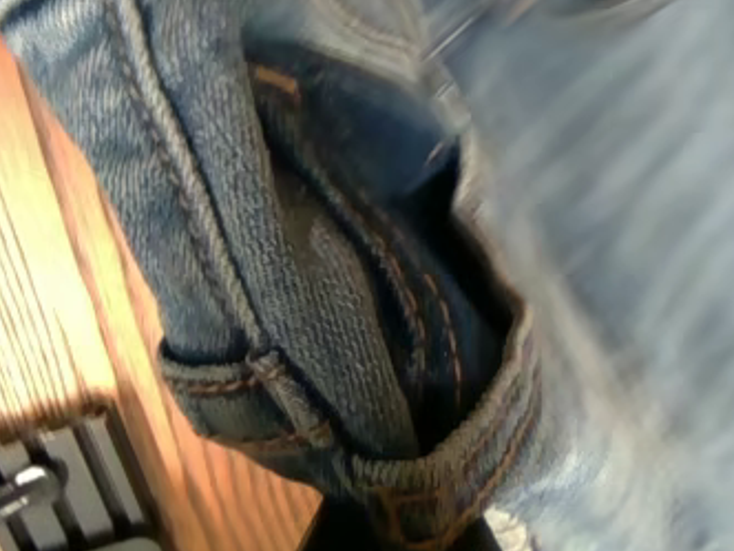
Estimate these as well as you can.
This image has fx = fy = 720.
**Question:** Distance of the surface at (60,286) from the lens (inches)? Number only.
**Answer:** 12.0

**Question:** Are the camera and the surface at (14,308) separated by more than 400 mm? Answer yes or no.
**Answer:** no

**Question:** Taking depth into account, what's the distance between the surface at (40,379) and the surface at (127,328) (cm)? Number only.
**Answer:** 4.3

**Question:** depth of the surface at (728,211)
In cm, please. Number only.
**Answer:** 31.2

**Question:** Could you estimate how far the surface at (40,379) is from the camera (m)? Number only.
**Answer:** 0.315

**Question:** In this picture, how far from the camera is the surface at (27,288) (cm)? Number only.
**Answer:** 30.3

